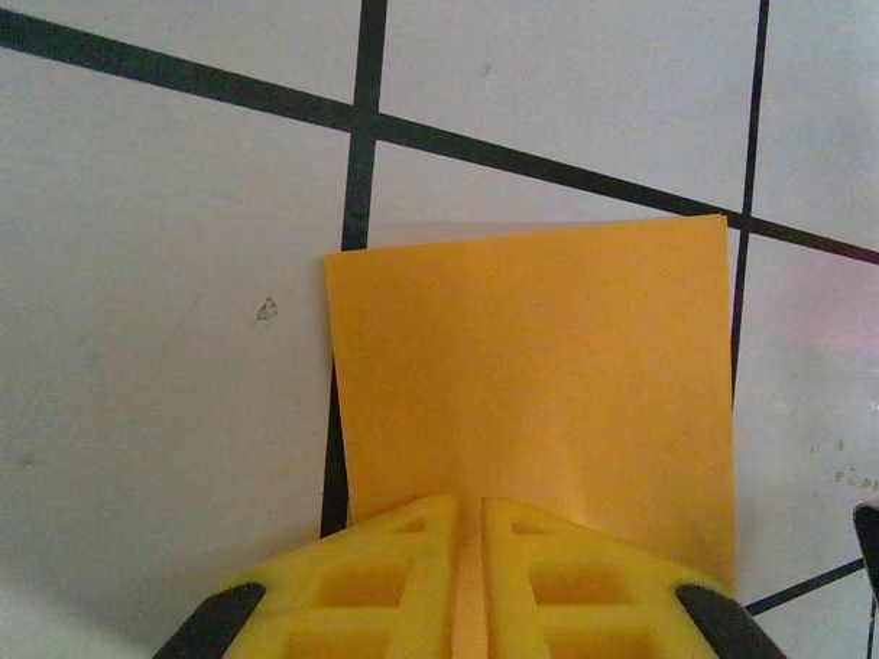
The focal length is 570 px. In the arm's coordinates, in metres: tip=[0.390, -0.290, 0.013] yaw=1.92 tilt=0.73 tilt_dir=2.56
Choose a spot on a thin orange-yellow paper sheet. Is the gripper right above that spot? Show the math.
Thin orange-yellow paper sheet: at (544, 370)
Going straight down, the gripper lands at: (459, 518)
Error right in the image ≈ 0.018 m
Error up in the image ≈ 0.023 m
Image right, in the arm's axes = (cos(yaw), sin(yaw)) = (cos(1.92), sin(1.92)) = (-0.342, 0.940)
Image up, in the arm's axes = (-sin(yaw), cos(yaw)) = (-0.940, -0.342)
Move = error right × image right + error up × image up = 0.018 × (-0.342, 0.940) + 0.023 × (-0.940, -0.342) = (-0.028, 0.009) m
New position = tip + move = (0.390, -0.290) + (-0.028, 0.009) = (0.362, -0.281) m
Length of the move = √((-0.028)² + 0.009²) = 0.029 m
Lined up (within 0.02 m)? 0.029 ≥ 0.02, so no
